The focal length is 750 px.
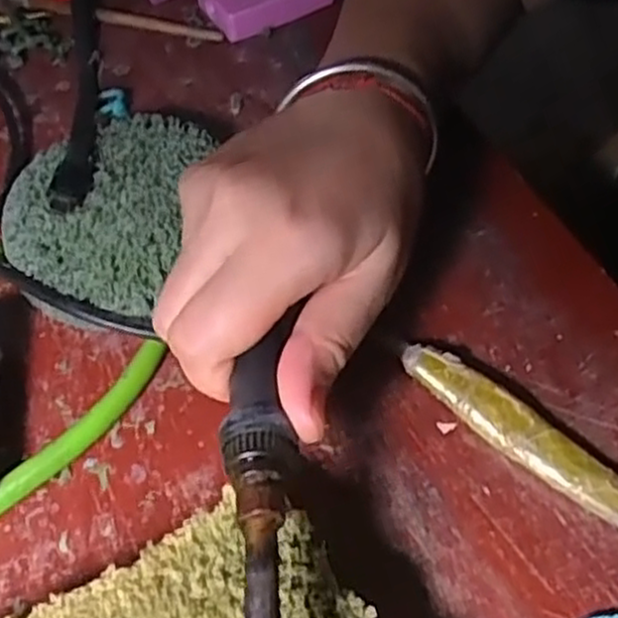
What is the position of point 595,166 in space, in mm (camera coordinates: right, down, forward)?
(182, -91, 474)

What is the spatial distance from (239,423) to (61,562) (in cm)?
9.3

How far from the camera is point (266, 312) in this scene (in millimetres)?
227

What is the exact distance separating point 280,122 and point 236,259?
0.229 ft

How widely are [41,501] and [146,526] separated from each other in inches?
1.56

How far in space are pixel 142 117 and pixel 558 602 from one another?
0.843ft

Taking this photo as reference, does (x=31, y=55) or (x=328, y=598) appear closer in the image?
(x=328, y=598)

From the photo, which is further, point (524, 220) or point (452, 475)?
point (524, 220)

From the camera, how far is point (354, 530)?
0.263 m

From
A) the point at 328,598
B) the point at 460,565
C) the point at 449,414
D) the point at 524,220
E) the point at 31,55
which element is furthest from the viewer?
the point at 31,55

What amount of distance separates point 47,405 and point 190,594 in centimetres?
10.7

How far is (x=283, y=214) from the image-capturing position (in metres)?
0.220

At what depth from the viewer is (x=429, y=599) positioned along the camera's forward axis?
252 millimetres

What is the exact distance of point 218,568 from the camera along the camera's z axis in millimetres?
221

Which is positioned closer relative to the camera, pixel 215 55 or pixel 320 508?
pixel 320 508

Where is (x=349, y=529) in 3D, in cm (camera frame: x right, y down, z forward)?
(1.4, 7.4, 26.3)

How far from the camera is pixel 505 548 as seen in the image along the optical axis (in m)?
0.260

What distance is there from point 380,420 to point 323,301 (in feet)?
0.216

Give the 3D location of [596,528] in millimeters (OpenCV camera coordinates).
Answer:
(96, 72, 262)

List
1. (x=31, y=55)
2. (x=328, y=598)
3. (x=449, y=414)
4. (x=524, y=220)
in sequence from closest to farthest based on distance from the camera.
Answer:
(x=328, y=598), (x=449, y=414), (x=524, y=220), (x=31, y=55)

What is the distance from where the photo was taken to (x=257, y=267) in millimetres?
221

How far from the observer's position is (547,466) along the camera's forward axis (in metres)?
0.263

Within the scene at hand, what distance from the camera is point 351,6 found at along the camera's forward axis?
348mm
